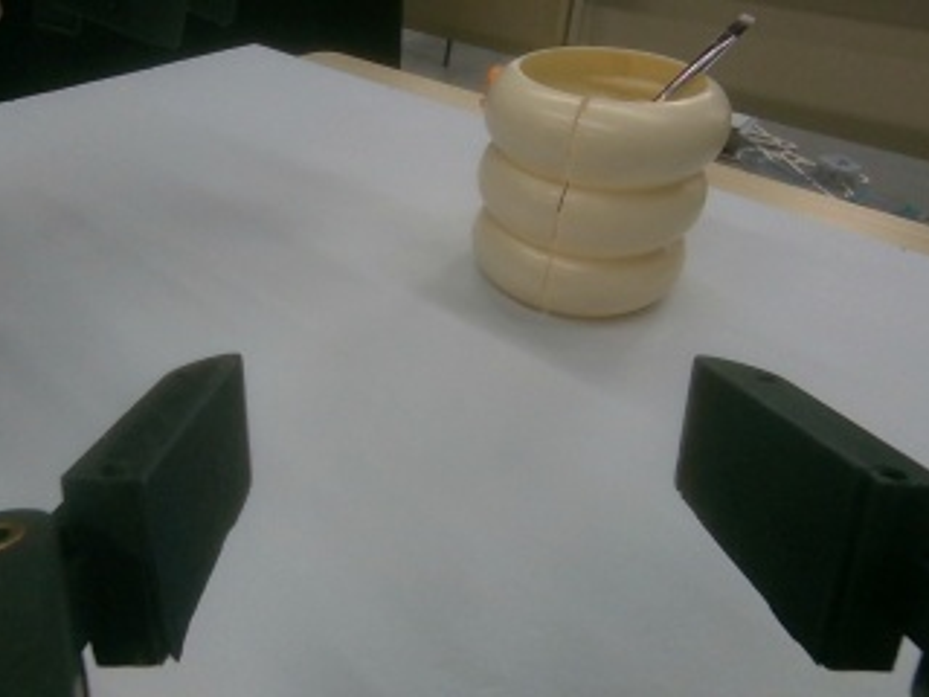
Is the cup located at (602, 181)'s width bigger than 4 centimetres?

Yes

